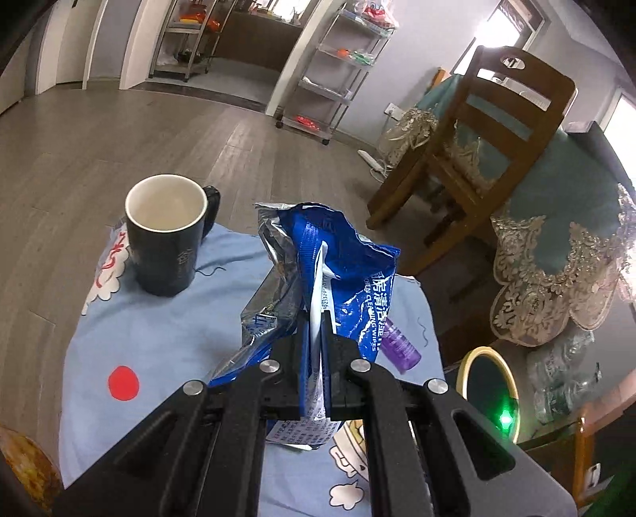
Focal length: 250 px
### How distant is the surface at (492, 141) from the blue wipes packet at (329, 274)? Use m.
0.68 m

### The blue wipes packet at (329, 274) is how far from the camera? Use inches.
6 in

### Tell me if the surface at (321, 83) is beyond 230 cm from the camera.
No

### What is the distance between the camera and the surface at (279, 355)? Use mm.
85 mm

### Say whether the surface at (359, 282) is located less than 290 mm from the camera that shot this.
Yes

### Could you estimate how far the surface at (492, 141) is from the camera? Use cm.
48 cm

